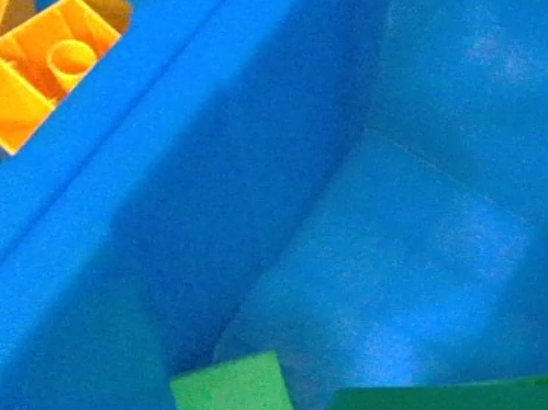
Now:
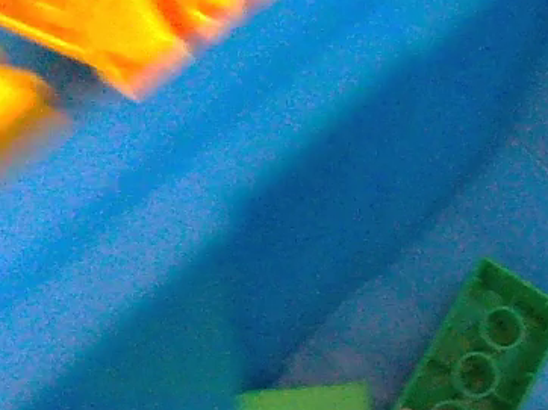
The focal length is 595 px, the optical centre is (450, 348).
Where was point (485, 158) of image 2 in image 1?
[345, 147]
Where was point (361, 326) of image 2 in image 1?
[268, 309]
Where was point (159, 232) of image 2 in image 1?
[62, 245]
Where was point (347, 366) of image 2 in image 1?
[263, 345]
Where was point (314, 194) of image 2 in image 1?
[179, 200]
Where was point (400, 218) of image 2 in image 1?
[275, 211]
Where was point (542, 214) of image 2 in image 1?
[406, 185]
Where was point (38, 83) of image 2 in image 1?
out of view
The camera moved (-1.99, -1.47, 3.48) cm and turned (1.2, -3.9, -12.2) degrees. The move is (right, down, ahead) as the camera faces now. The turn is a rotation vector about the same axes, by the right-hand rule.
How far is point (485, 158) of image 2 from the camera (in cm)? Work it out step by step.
Same point in image 1: (345, 147)
Lens distortion: small
Corrected for the turn = (345, 147) rotated by (-1.2, 3.9, 12.2) degrees = (429, 149)
Shift in x = 429 − 485 = -56 px
Pixels from centre = 429 − 450 = -21 px
Depth = (focal length × move right − pixels from centre × move ahead) ÷ shift = (595 × (-1.99) − (-21) × 3.48) ÷ (-56) = (-1184.05 − (-73.08)) ÷ (-56) = -1110.97 ÷ (-56) = 19.8 cm
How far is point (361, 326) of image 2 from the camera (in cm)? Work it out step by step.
Same point in image 1: (268, 309)
Lens distortion: small
Corrected for the turn = (268, 309) rotated by (-1.2, 3.9, 12.2) degrees = (322, 289)
Shift in x = 322 − 361 = -39 px
Pixels from centre = 322 − 450 = -128 px
Depth = (focal length × move right − pixels from centre × move ahead) ÷ shift = (595 × (-1.99) − (-128) × 3.48) ÷ (-39) = (-1184.05 − (-445.44)) ÷ (-39) = -738.61 ÷ (-39) = 18.9 cm
